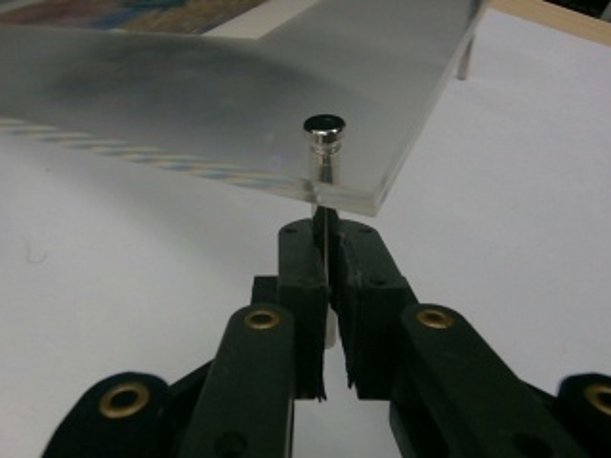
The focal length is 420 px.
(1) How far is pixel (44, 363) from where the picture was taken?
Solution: about 5.6 in
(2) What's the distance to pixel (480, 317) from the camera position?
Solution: about 6.4 in
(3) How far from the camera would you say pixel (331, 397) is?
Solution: about 5.5 in
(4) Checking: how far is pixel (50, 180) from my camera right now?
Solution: about 7.8 in
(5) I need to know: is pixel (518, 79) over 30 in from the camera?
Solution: no
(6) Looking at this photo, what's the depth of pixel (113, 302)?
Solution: about 6.2 in
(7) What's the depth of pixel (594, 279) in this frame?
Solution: about 6.9 in
